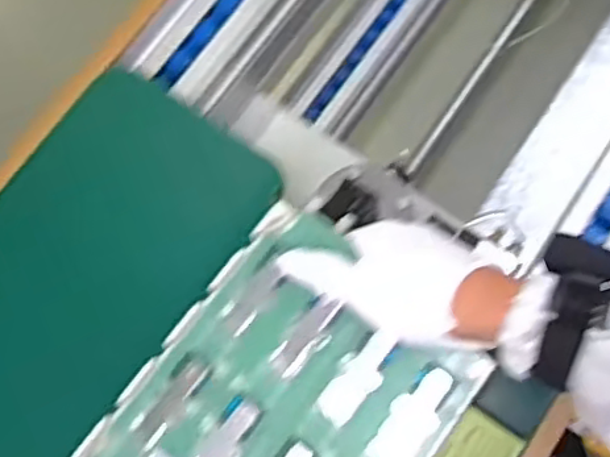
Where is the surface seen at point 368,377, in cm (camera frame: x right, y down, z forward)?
(4.2, 9.1, 47.7)

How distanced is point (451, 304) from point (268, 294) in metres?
0.125

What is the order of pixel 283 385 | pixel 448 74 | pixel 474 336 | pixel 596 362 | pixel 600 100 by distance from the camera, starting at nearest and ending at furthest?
pixel 596 362
pixel 474 336
pixel 283 385
pixel 600 100
pixel 448 74

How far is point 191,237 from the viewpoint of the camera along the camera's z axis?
0.719 metres

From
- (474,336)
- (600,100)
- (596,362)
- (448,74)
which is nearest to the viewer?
(596,362)

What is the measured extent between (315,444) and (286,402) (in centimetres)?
3.1

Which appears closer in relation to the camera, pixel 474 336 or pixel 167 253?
pixel 474 336

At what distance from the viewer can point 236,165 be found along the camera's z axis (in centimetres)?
70.2

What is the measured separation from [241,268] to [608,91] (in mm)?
745

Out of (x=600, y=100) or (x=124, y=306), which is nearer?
(x=124, y=306)

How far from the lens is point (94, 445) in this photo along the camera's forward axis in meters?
0.508

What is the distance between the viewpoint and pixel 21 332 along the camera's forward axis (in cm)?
72.3

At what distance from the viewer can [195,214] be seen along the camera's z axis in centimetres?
71.8

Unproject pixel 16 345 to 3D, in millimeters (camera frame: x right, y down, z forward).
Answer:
(-239, 97, 721)

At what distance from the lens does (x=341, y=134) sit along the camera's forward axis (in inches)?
43.37

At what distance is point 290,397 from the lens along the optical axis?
48.5cm

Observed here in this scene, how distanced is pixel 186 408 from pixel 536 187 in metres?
0.687

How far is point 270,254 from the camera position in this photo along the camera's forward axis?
1.666 ft

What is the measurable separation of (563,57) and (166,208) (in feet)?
2.788

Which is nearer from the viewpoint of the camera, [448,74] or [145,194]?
[145,194]

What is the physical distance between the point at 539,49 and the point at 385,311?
972 mm

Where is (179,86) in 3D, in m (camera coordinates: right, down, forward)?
(-0.116, -0.138, 0.748)

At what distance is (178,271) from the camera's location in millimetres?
722
